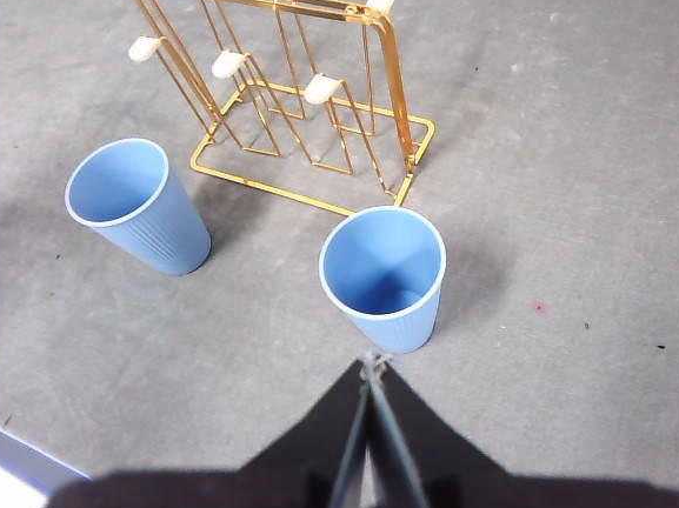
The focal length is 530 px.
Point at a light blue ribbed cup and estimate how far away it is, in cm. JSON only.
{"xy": [124, 191], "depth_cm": 46.0}
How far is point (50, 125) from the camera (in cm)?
61.2
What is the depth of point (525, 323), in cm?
41.7
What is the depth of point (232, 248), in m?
0.495
